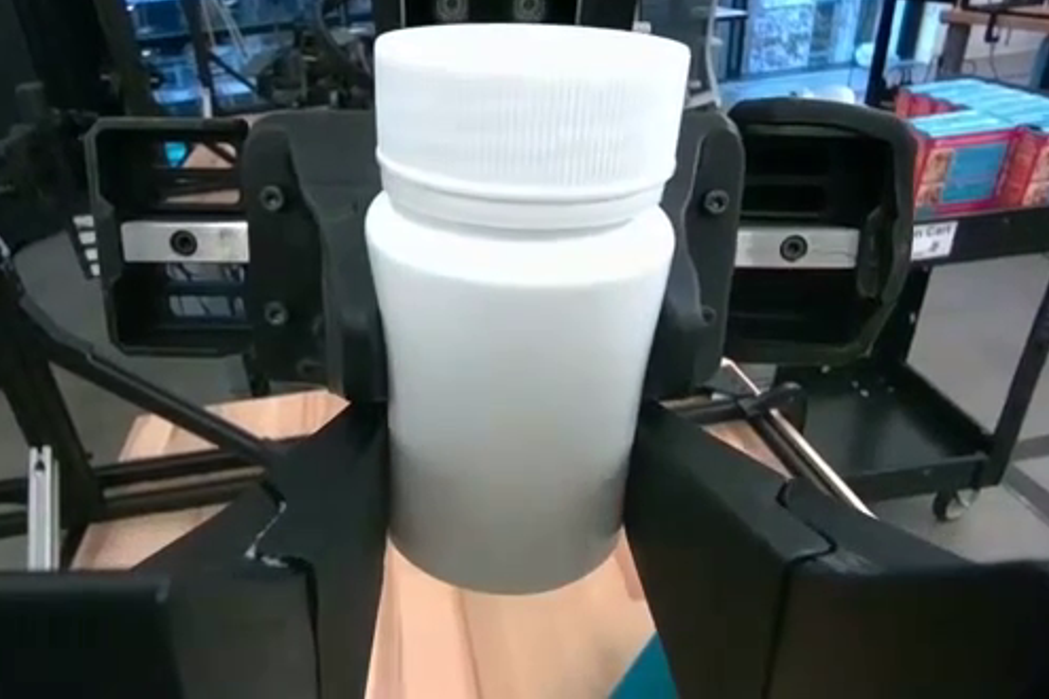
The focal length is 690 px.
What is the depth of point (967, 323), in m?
2.333
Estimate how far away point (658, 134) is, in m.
0.078
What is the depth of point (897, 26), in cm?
392.7
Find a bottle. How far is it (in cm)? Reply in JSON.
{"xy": [528, 113], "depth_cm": 7.2}
